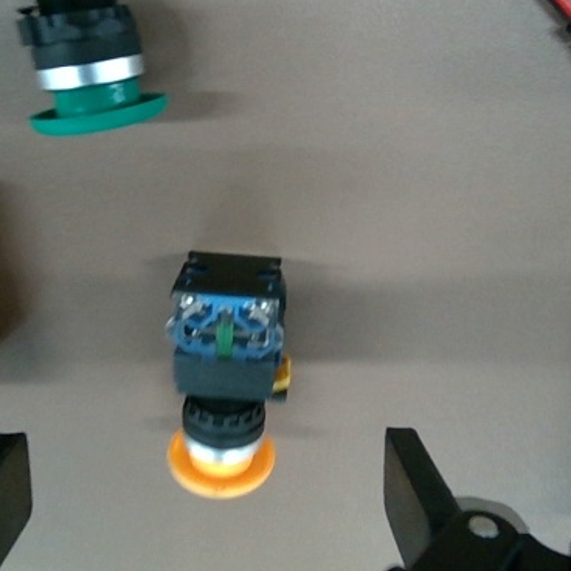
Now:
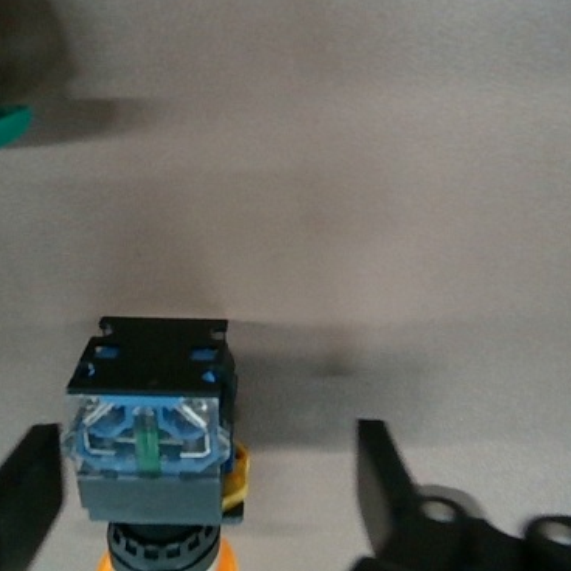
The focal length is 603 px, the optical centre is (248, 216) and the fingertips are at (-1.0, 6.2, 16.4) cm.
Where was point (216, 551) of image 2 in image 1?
[262, 430]
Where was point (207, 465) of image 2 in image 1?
[266, 353]
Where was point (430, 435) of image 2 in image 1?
[425, 357]
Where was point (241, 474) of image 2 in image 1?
[285, 371]
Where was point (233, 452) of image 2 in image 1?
[283, 348]
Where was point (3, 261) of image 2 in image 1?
[125, 204]
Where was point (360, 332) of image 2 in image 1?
[377, 272]
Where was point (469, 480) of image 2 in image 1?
[453, 398]
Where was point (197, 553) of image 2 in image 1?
[250, 426]
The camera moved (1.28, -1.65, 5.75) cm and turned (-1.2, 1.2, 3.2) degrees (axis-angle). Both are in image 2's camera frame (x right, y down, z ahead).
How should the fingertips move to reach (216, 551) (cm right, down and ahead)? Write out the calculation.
In image 1: (262, 430)
Lens distortion: small
Corrected for the turn = (262, 430) rotated by (1.2, -1.2, -3.2) degrees = (261, 415)
Parallax in y = 415 - 551 = -136 px
Pixels from centre = 415 - 216 = 199 px
Depth = (focal length * move down - pixels from centre * move ahead) / parallax = (603 * (-1.65) - 199 * 5.75) / (-136) = (-994.95 - 1144.25) / (-136) = -2139.2 / (-136) = 15.7 cm
Right of the camera = (x - centre x) * depth / focal length = (216 - 248) * 15.7 / 603 = -0.8 cm
Down from the camera = (y - centre y) * depth / focal length = (551 - 216) * 15.7 / 603 = 8.7 cm
From the fingertips = (right, down, depth) - fingertips = (-0.8, 8.7, 15.7) - (-1.0, 6.2, 16.4) = (0.2, 2.5, -0.7) cm
Is that point where the fingertips would close? no
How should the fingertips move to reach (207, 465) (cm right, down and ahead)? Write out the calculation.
In image 1: (266, 353)
Lens distortion: small
Corrected for the turn = (266, 353) rotated by (1.2, -1.2, -3.2) degrees = (261, 339)
Parallax in y = 339 - 465 = -126 px
Pixels from centre = 339 - 216 = 123 px
Depth = (focal length * move down - pixels from centre * move ahead) / parallax = (603 * (-1.65) - 123 * 5.75) / (-126) = (-994.95 - 707.25) / (-126) = -1702.2 / (-126) = 13.5 cm
Right of the camera = (x - centre x) * depth / focal length = (207 - 248) * 13.5 / 603 = -0.9 cm
Down from the camera = (y - centre y) * depth / focal length = (465 - 216) * 13.5 / 603 = 5.6 cm
From the fingertips = (right, down, depth) - fingertips = (-0.9, 5.6, 13.5) - (-1.0, 6.2, 16.4) = (0.1, -0.6, -2.9) cm
Is that point where the fingertips would close? maybe
